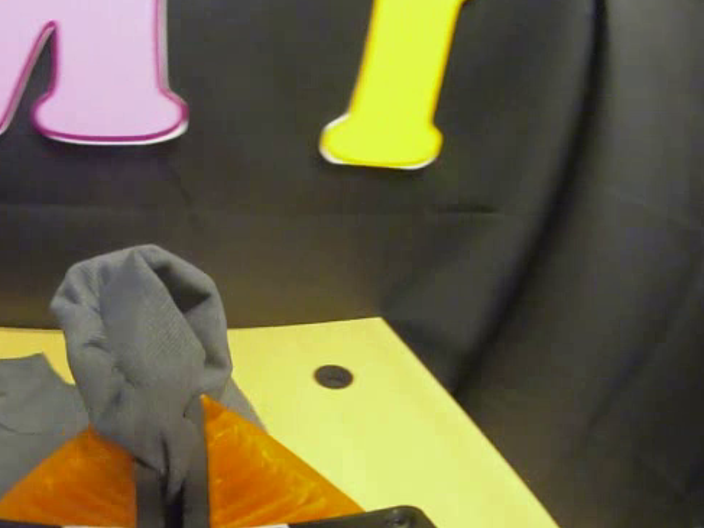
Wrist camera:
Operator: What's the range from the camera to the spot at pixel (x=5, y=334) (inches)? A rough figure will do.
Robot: About 19 in
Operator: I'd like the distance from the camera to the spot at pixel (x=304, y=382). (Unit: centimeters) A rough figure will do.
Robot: About 56 cm
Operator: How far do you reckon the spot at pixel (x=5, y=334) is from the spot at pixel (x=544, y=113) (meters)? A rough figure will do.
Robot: About 0.84 m
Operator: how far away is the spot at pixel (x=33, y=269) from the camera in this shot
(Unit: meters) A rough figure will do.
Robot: About 0.45 m
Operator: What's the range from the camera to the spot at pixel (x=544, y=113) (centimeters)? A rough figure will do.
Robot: About 63 cm
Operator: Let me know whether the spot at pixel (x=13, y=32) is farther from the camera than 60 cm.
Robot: No
